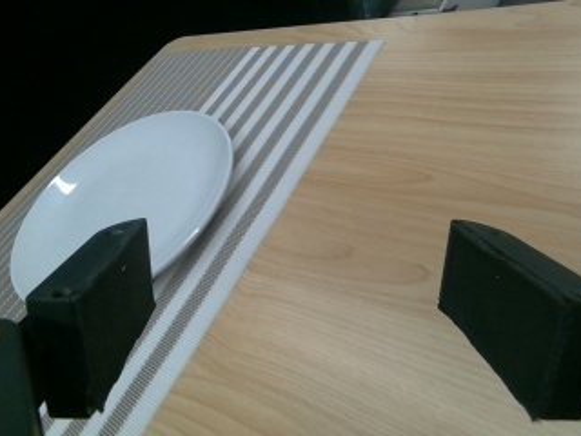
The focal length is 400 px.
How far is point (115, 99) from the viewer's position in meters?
0.47

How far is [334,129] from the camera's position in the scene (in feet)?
0.97

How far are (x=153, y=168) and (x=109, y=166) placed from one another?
0.177ft

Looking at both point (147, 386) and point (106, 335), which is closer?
point (106, 335)

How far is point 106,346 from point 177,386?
0.508ft

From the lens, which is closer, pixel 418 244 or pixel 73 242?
pixel 418 244

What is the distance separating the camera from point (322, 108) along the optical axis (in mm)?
318

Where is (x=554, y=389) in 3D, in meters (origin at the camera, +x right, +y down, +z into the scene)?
(0.044, 0.029, 0.069)

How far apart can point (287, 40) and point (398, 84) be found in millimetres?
159

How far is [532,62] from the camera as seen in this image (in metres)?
0.27

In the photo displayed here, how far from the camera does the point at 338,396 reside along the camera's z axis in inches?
7.14

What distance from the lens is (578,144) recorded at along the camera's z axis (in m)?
0.22

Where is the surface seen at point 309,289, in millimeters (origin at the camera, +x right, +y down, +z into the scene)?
(10, 40, 220)

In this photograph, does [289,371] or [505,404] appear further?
[289,371]

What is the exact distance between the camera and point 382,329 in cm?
19.4

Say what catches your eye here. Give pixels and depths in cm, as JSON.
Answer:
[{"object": "single plate", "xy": [126, 191], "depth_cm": 33.7}]

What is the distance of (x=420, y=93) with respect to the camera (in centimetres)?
28.7

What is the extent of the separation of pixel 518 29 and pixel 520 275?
0.946ft
